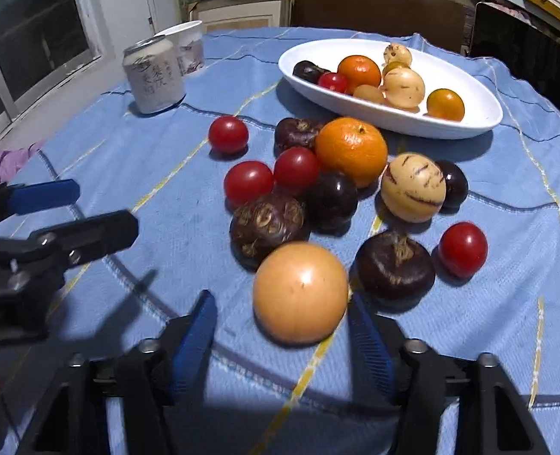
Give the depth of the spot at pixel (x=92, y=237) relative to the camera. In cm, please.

About 8.5 cm

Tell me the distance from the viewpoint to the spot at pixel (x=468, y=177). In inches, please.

About 6.7 in

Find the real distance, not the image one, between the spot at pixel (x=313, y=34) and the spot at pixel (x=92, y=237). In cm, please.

About 57.3 cm

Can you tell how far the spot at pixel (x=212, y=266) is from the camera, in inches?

About 5.7 in

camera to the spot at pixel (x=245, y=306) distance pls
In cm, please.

About 12.8 cm

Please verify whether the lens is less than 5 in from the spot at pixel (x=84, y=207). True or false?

False

